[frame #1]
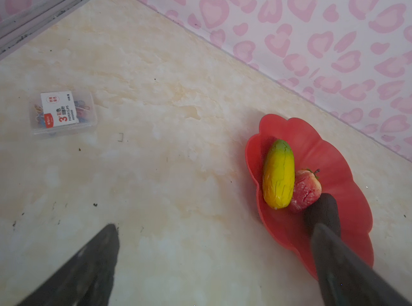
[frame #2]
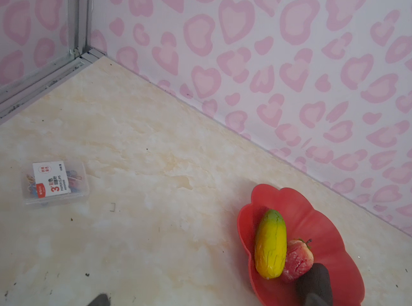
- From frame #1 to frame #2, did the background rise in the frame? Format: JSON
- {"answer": "no"}
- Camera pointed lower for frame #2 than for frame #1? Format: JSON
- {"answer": "no"}
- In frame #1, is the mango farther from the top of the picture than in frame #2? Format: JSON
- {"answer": "no"}
